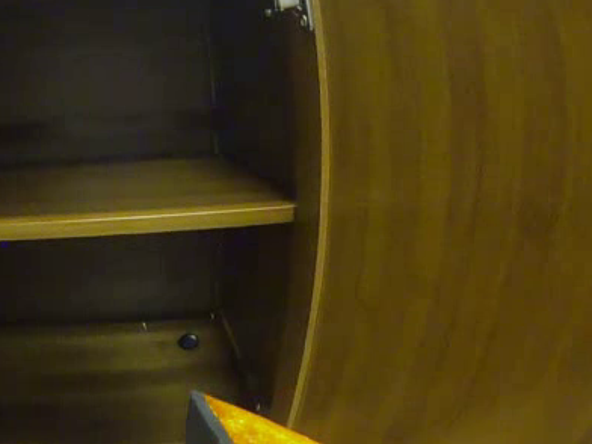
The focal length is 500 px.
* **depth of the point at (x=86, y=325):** 71 cm
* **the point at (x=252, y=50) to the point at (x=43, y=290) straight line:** 54 cm
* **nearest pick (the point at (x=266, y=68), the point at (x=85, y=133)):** The point at (x=266, y=68)
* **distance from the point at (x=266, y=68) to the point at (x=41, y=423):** 48 cm
